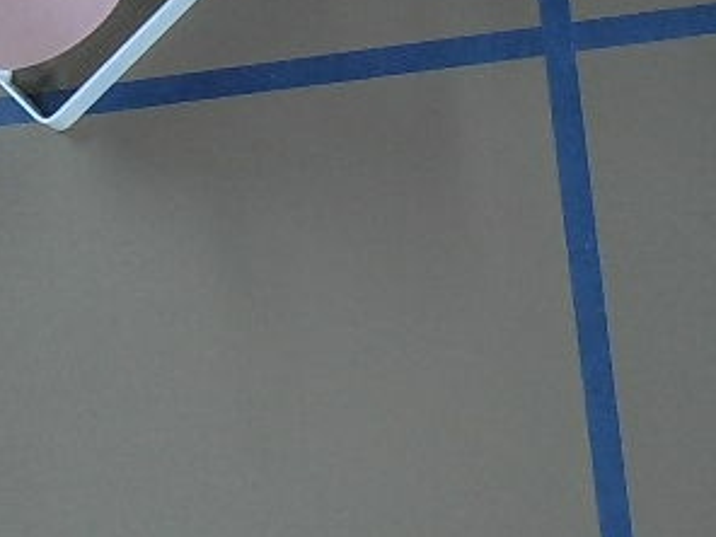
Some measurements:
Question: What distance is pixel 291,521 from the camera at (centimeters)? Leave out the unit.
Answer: 36.8

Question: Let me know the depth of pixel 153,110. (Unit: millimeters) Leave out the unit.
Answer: 381

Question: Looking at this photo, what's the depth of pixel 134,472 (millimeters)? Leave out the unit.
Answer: 374

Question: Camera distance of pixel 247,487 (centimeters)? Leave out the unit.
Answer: 37.0

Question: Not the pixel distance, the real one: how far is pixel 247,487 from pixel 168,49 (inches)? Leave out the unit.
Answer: 5.9

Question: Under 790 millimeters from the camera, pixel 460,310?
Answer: Yes

